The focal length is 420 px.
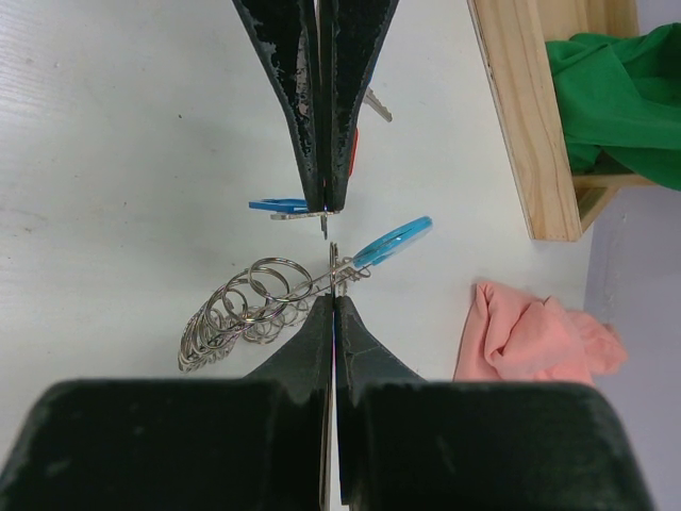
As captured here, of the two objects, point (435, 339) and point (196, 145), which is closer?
point (196, 145)

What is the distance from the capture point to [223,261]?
25.9 cm

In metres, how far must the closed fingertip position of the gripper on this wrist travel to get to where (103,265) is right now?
0.143

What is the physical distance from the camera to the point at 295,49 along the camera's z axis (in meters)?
0.089

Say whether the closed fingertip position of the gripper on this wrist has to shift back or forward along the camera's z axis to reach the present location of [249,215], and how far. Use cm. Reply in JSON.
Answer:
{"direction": "forward", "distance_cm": 11.7}

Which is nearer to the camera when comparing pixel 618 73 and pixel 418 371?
pixel 418 371

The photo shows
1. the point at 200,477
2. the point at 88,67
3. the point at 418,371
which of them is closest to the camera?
the point at 200,477

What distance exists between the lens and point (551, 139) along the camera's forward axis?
39.5 cm

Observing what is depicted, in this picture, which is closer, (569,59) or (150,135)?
(150,135)

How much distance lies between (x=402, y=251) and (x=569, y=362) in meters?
0.250

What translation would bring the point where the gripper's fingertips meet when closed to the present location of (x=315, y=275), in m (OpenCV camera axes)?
(-0.016, -0.004, 0.152)

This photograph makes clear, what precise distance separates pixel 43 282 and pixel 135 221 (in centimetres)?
5.3

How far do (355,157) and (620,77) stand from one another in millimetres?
306

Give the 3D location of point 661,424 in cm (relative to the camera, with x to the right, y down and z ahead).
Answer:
(40.5, 21.1, 51.9)

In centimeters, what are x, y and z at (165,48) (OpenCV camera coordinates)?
(-9.7, -11.5, 22.8)

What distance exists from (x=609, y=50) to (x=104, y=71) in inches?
17.90

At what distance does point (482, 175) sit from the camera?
41.3 centimetres

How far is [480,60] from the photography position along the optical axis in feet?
1.296

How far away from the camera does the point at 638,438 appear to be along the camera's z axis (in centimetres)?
53.7

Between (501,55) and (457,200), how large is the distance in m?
0.140

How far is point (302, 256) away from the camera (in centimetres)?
29.4

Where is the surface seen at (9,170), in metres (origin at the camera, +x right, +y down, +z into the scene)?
(-0.155, -0.040, 0.193)

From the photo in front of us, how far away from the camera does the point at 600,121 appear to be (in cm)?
37.5

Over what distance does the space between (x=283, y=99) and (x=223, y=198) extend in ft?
0.551

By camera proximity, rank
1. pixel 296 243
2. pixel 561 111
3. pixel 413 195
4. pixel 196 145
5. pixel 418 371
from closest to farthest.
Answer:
1. pixel 196 145
2. pixel 296 243
3. pixel 413 195
4. pixel 418 371
5. pixel 561 111

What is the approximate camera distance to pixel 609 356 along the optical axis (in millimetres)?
466

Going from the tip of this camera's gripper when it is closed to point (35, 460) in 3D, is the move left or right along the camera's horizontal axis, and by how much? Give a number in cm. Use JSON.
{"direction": "left", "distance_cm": 2.1}
